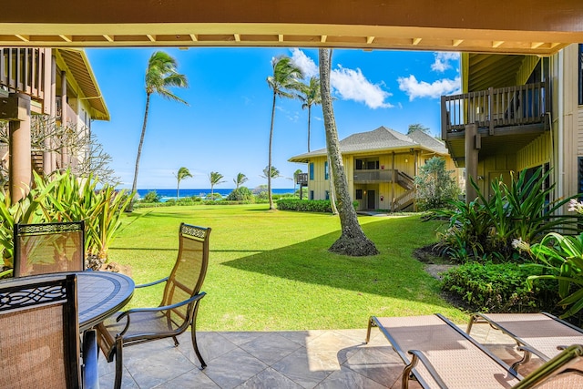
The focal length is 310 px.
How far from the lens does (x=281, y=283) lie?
520cm

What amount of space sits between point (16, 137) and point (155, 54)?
15883mm

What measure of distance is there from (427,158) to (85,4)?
75.8ft

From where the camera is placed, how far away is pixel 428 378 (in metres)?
1.95

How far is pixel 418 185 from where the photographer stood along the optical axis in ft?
55.7

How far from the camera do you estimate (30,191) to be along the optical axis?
4508mm

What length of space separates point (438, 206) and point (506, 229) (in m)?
10.6

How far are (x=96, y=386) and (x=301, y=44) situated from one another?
2.84m

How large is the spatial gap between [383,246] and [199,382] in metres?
6.59

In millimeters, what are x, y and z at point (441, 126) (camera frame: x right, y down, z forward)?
(4236, -1931, 8641)

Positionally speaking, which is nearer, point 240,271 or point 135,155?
point 240,271

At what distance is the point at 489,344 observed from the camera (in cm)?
301

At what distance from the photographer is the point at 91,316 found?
1806mm

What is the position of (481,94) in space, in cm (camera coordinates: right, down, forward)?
(496, -262, 799)

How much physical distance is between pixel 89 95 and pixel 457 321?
18.1 metres

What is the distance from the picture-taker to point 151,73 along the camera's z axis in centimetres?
1866

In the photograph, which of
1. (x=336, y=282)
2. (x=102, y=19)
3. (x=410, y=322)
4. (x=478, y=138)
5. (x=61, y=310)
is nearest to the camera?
(x=61, y=310)

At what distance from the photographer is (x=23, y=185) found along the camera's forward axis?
17.0 feet

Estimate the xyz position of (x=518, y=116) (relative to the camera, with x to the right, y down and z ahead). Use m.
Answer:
(5.62, -1.94, 7.55)

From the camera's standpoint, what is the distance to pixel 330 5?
2.28 metres

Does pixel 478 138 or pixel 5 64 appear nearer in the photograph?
pixel 5 64

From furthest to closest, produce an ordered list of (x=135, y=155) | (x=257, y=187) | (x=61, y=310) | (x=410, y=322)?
(x=257, y=187) → (x=135, y=155) → (x=410, y=322) → (x=61, y=310)

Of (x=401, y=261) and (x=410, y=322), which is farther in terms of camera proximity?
(x=401, y=261)
